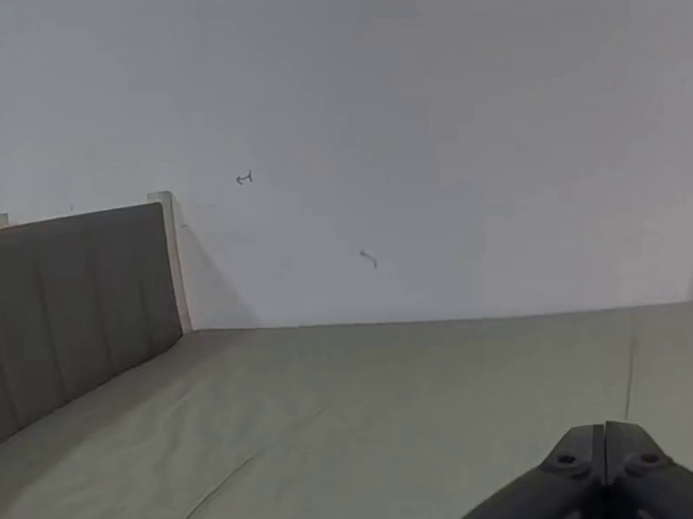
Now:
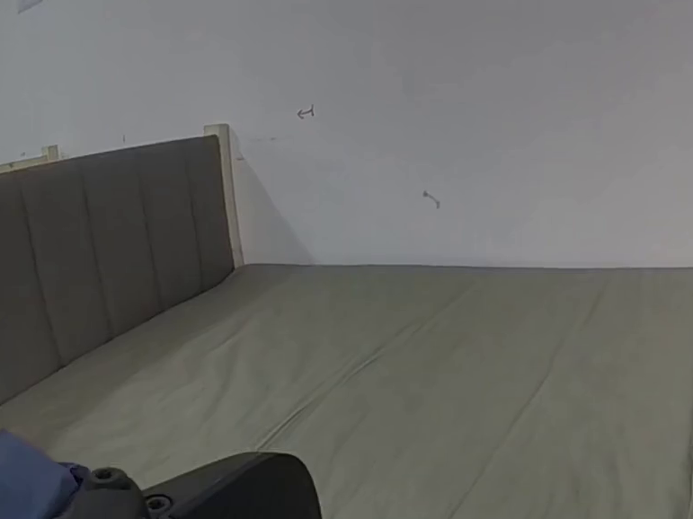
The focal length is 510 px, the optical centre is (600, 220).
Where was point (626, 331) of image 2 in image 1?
[559, 372]
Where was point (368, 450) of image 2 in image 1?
[310, 495]
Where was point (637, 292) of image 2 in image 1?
[572, 335]
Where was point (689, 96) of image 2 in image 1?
[610, 142]
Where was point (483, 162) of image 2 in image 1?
[416, 219]
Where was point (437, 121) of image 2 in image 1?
[369, 182]
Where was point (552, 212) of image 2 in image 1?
[485, 264]
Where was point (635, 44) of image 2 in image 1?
[554, 95]
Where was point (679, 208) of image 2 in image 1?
[608, 251]
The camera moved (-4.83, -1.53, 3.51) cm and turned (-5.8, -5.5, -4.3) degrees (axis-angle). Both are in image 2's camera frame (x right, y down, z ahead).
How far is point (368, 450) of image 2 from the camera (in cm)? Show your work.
In image 1: (310, 495)
Lens distortion: too large to triangulate
Depth ≈ 51.1 cm
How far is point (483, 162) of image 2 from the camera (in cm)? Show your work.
In image 1: (416, 219)
Lens distortion: too large to triangulate
Depth ≈ 117.2 cm
